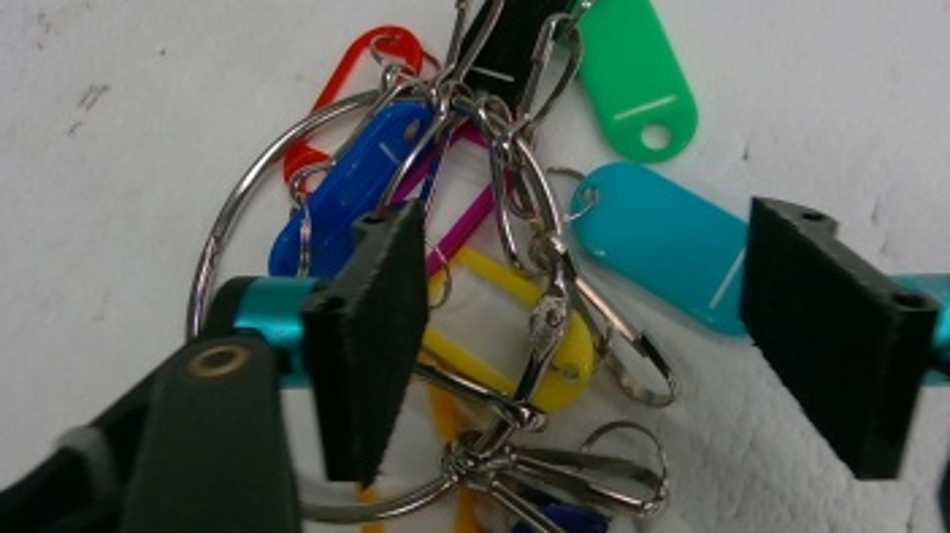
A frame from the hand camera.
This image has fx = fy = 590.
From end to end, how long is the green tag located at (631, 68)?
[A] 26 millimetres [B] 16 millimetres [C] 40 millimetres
[C]
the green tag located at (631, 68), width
21 millimetres
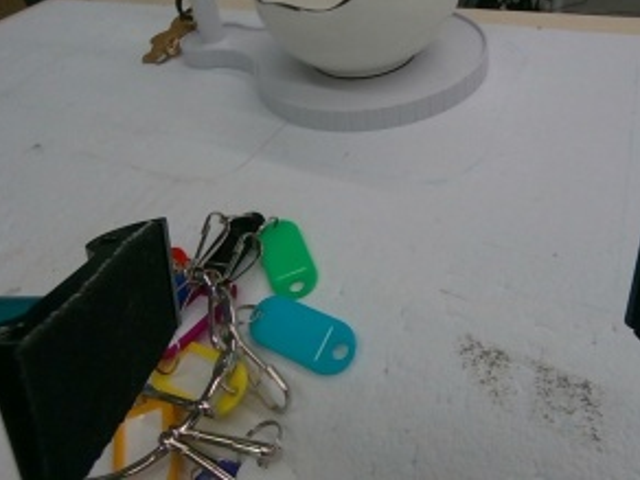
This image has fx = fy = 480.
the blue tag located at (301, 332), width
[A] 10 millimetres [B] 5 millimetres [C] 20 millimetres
[C]
